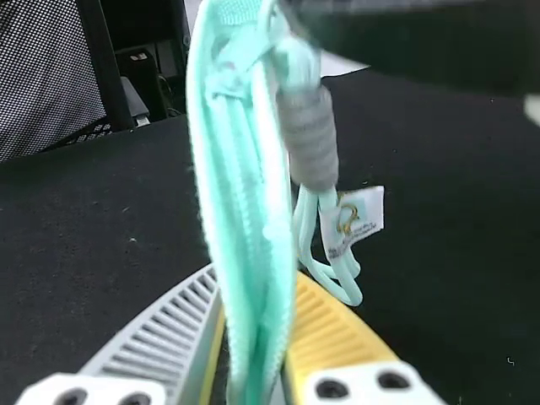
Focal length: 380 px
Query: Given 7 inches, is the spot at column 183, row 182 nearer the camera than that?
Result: No.
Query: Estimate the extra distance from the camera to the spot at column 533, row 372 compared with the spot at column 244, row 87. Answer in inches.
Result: About 5.3 inches.
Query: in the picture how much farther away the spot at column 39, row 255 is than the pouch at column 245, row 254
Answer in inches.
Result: About 8.6 inches.
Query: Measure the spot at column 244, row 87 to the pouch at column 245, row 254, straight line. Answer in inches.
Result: About 1.7 inches.
